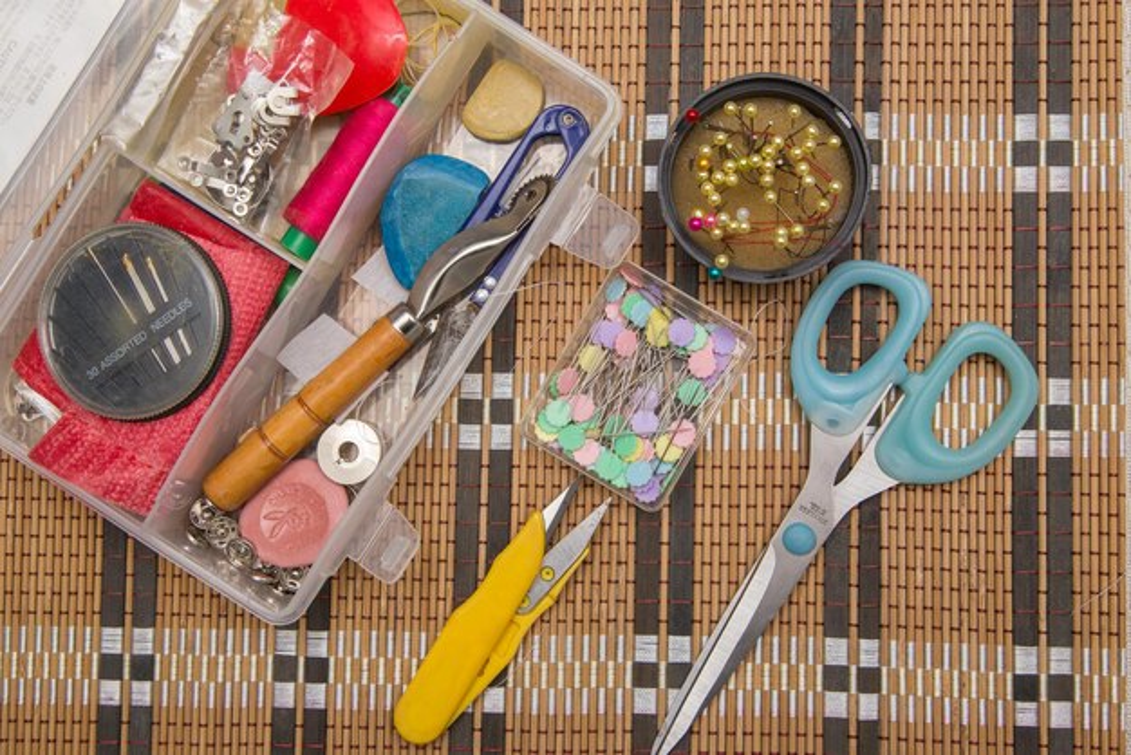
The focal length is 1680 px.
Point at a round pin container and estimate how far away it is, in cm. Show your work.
Location: (765, 179)
Edge pixels: (671, 230), (857, 125)
Span in pixels = √((857 - 671)² + (230 - 125)²) = 214 px
Physical span ≈ 7.1 cm
Distance from the camera = focal length × physical span / span in pixels = 1680 × 7.1 / 214 = 55.7 cm
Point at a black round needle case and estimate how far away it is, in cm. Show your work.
Location: (134, 322)
Edge pixels: (112, 418), (154, 226)
Span in pixels = √((154 - 112)² + (418 - 226)²) = 197 px
Physical span ≈ 6.4 cm
Distance from the camera = focal length × physical span / span in pixels = 1680 × 6.4 / 197 = 54.6 cm
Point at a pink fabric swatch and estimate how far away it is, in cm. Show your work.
Location: (159, 439)
Edge pixels: (84, 486), (232, 230)
Span in pixels = √((232 - 84)² + (486 - 230)²) = 296 px
Physical span ≈ 9.8 cm
Distance from the camera = focal length × physical span / span in pixels = 1680 × 9.8 / 296 = 55.6 cm
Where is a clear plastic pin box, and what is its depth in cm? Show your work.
Location: (638, 385)
Edge pixels: (584, 474), (691, 297)
Span in pixels = √((691 - 584)² + (474 - 297)²) = 207 px
Physical span ≈ 7.1 cm
Distance from the camera = focal length × physical span / span in pixels = 1680 × 7.1 / 207 = 57.6 cm
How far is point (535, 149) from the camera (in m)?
0.579
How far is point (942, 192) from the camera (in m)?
0.582
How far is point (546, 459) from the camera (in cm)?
58.4
